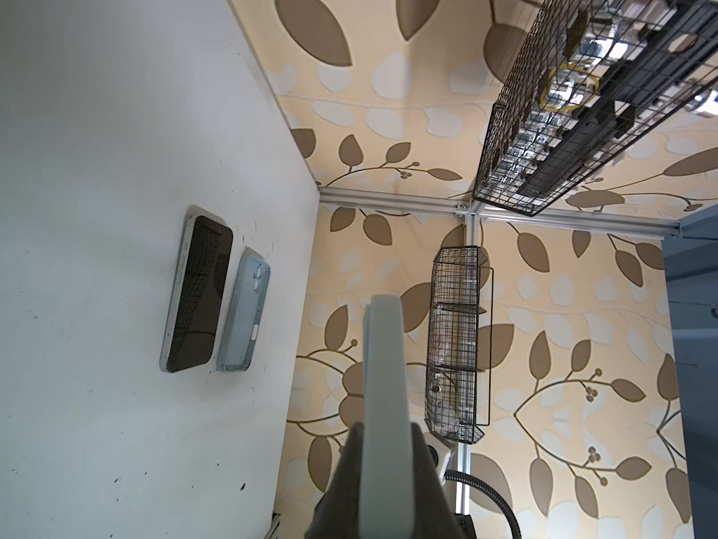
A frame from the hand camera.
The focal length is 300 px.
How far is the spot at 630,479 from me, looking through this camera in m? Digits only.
0.635
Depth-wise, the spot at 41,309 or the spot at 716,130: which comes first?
spot at 41,309
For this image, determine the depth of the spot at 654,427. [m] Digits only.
0.652
